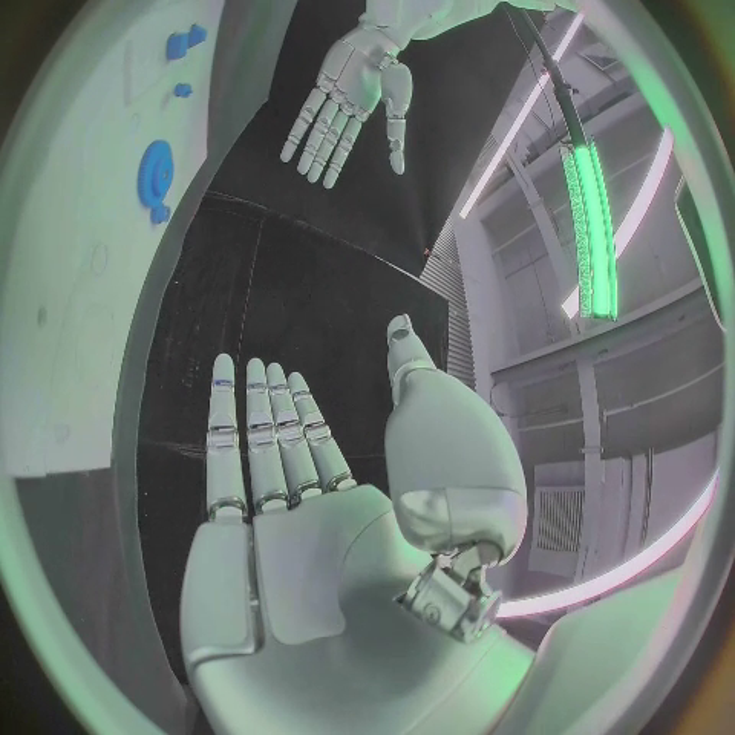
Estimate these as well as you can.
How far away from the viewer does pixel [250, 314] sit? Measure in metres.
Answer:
I'd say 0.69 m.
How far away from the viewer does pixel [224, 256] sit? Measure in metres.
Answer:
I'd say 0.65 m.
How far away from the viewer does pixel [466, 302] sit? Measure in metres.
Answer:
I'd say 1.73 m.
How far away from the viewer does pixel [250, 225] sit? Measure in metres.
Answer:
I'd say 0.70 m.
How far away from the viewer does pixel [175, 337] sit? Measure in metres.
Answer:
I'd say 0.55 m.
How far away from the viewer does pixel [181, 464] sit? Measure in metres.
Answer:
I'd say 0.51 m.
